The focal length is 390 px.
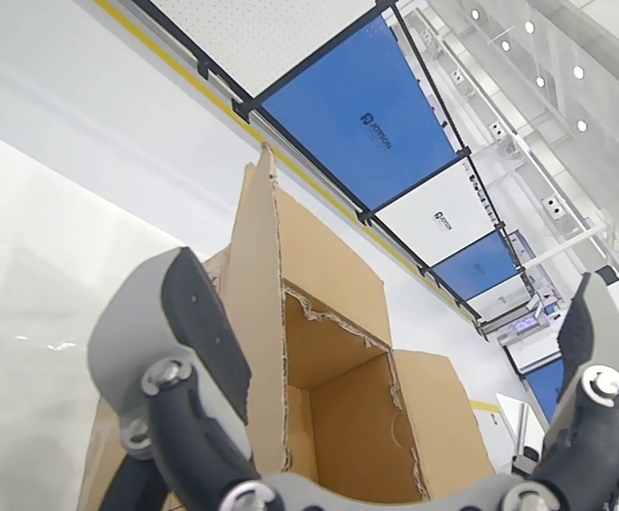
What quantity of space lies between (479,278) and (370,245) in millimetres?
2045

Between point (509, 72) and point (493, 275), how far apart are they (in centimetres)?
727.5

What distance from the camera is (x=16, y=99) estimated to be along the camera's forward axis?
1233 mm

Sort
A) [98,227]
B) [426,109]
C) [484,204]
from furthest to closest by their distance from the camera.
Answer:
1. [484,204]
2. [426,109]
3. [98,227]

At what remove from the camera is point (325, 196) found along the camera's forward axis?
292.3cm

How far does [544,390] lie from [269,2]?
22.979ft

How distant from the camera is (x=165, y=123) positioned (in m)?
1.777

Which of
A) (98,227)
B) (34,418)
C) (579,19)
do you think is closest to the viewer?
(34,418)

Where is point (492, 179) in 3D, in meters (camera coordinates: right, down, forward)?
(4.386, -1.864, 8.615)

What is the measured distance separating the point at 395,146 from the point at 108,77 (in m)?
1.863

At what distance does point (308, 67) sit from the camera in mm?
2270

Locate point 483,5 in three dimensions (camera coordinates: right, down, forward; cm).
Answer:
(446.9, -665.2, 921.9)

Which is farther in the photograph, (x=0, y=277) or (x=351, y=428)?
(x=351, y=428)

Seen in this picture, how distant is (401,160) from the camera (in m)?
2.928

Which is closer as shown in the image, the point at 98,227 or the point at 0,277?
the point at 0,277

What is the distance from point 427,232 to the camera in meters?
3.623

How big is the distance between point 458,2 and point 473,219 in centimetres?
919.9

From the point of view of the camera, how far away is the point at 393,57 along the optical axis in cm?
229.0

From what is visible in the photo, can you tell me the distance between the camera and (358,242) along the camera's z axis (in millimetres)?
3003

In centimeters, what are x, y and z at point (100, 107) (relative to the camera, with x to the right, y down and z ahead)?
(-73.5, -52.6, 150.2)

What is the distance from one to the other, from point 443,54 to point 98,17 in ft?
31.507

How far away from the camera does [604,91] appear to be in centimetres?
701.4

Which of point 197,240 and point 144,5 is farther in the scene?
point 144,5
